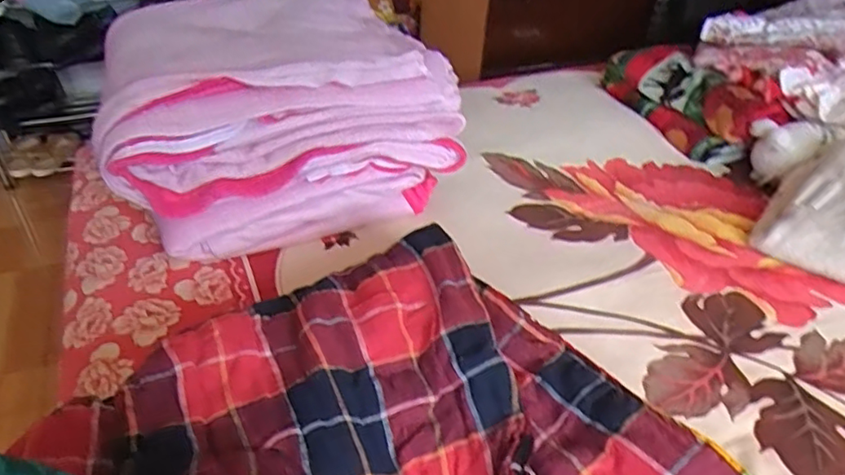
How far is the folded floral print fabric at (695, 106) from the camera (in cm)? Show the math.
Edges: (611, 56), (750, 140)
Physical span ≈ 30.7 cm
Apparent span = √((750 − 611)² + (140 − 56)²) = 162 px
Focal length ≈ 590 px
Depth = focal length × physical span ÷ apparent span = 590 × 30.7 ÷ 162 = 111.8 cm
